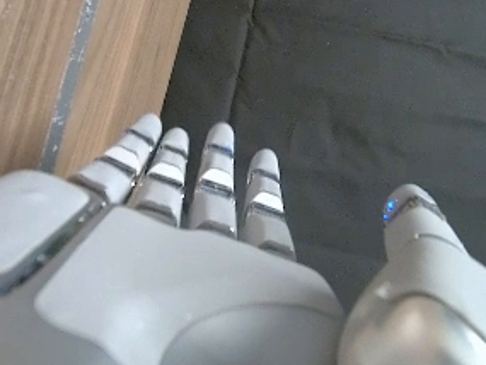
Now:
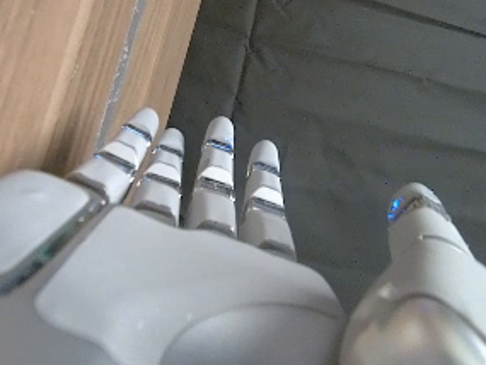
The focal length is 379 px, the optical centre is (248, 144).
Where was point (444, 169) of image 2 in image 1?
[466, 148]
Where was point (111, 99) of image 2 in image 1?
[74, 62]
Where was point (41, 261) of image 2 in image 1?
on the gripper
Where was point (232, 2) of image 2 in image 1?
out of view
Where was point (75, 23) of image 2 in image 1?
out of view
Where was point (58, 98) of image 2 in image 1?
out of view
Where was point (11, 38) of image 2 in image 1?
out of view
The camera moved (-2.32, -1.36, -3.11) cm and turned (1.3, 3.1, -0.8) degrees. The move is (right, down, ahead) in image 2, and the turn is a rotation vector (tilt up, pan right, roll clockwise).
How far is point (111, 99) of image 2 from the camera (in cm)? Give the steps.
Match in image 1: (74, 62)
Lens distortion: small, but non-square pixels can throw off triangulation
Depth ≈ 24.9 cm
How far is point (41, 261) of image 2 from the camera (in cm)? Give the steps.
Match in image 1: it moves with the camera, so can't triangulate
Depth ≈ 6.1 cm
